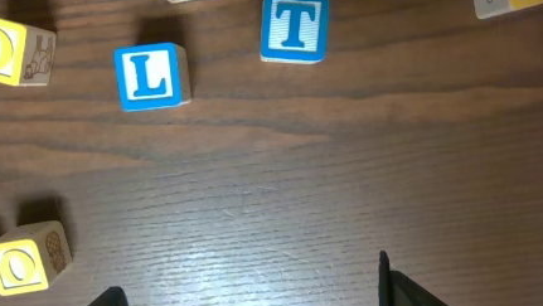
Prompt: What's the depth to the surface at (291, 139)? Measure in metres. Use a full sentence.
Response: By my estimate, the surface at (291, 139) is 0.233 meters from the camera.

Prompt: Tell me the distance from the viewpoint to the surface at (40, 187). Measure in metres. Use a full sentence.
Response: The surface at (40, 187) has a depth from the camera of 0.233 meters.

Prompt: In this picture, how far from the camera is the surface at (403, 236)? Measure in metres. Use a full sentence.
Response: The distance between the camera and the surface at (403, 236) comes out to 0.244 meters.

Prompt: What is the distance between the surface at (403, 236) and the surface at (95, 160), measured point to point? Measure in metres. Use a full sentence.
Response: distance from the surface at (403, 236) to the surface at (95, 160) is roughly 0.186 meters

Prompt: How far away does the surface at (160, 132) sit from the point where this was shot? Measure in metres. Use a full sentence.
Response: From where the picture was taken, the surface at (160, 132) is about 0.230 meters away.

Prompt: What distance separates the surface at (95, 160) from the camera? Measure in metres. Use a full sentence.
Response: From where the picture was taken, the surface at (95, 160) is about 0.231 meters away.

